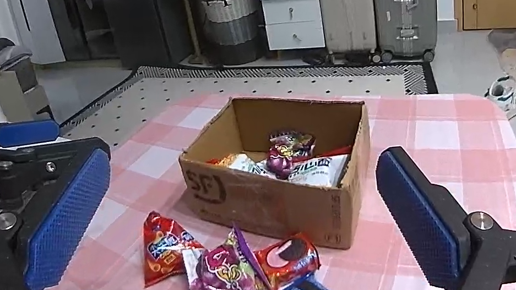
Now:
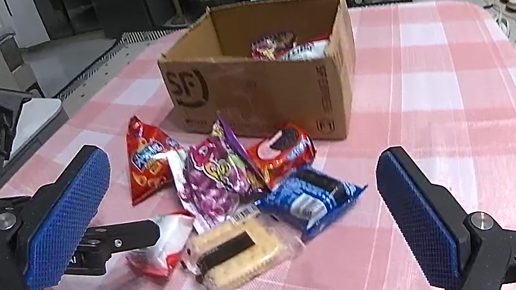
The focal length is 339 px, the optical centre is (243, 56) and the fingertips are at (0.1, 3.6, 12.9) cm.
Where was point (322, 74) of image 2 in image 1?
[336, 201]
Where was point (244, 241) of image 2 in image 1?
out of view
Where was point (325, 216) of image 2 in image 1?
out of view
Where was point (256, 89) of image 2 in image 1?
[272, 202]
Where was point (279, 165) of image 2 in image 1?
[285, 274]
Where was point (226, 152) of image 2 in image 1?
[238, 259]
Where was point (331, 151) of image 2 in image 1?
[334, 261]
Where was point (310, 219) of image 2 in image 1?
out of view
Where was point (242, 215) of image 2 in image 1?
out of view
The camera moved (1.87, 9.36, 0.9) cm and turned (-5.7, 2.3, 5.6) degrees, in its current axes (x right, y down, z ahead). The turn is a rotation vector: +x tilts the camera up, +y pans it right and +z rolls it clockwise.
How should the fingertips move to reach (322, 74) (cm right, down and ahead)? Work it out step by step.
Match in image 1: (336, 201)
Lens distortion: too large to triangulate
Depth by eye ≈ 33.7 cm
Right of the camera ≈ 8.1 cm
Down from the camera ≈ 1.8 cm
Offset = (right, down, depth) − fingertips = (8.1, 1.8, 33.7) − (0.1, 3.6, 12.9) = (8.0, -1.8, 20.8) cm
Is that point where the fingertips would close? no
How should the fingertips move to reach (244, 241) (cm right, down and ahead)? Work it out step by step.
Match in image 1: out of view, so can't triangulate
Depth by eye ≈ 27.0 cm
Right of the camera ≈ 0.1 cm
Down from the camera ≈ 16.6 cm
Offset = (right, down, depth) − fingertips = (0.1, 16.6, 27.0) − (0.1, 3.6, 12.9) = (0.0, 13.0, 14.1) cm
Is that point where the fingertips would close? no
